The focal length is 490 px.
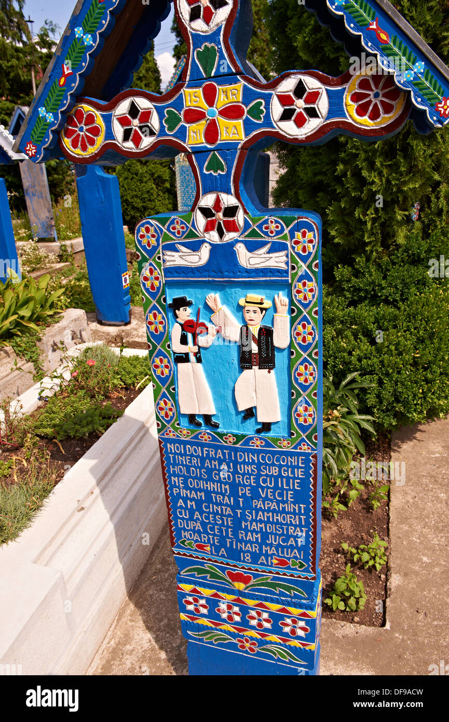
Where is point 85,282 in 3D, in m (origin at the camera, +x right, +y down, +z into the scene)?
(-2.14, -1.21, 7.60)

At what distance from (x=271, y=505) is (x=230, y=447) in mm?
291

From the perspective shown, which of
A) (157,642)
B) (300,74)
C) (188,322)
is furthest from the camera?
(157,642)

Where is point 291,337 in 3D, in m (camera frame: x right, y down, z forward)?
(0.25, -0.09, 1.80)

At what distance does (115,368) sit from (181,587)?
8.03 ft

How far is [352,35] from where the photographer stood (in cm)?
150

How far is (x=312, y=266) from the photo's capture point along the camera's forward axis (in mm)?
1702

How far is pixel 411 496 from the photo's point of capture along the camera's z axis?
3.71 meters

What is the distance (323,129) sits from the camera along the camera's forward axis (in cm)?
160

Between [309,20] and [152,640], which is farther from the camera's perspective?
[309,20]

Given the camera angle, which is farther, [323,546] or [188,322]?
[323,546]

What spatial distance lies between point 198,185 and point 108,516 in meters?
2.02

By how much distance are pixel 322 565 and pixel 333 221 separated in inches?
113

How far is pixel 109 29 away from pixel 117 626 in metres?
2.96

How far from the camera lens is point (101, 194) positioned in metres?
5.64

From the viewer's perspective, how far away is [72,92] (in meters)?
1.78

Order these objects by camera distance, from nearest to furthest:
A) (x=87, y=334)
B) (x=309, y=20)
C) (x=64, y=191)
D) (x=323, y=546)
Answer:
(x=323, y=546), (x=309, y=20), (x=87, y=334), (x=64, y=191)

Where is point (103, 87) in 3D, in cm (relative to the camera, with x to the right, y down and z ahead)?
(-49, -112, 201)

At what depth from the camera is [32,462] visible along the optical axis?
10.5 feet

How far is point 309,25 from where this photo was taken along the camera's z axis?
4.14 meters

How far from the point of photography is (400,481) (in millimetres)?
3881

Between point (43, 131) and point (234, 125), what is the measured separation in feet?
2.39
